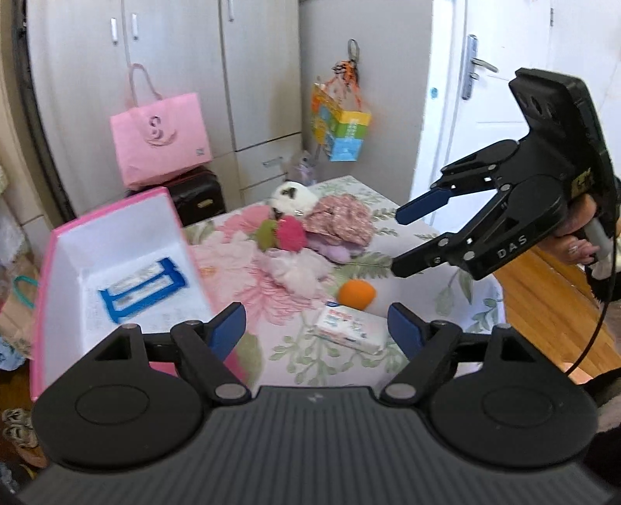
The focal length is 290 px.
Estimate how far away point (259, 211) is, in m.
0.529
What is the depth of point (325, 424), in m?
0.047
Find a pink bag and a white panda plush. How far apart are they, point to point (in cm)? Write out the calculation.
Pink bag: pixel (160, 139), depth: about 80.3 cm
White panda plush: pixel (292, 199), depth: about 45.2 cm
Difference in the image plane: about 53.0 cm
Depth difference = 80.3 - 45.2 = 35.1 cm
Straight-line distance = sqrt(difference in the image plane^2 + depth difference^2) = sqrt(53.0^2 + 35.1^2) = 63.6 cm
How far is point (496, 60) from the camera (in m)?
0.715
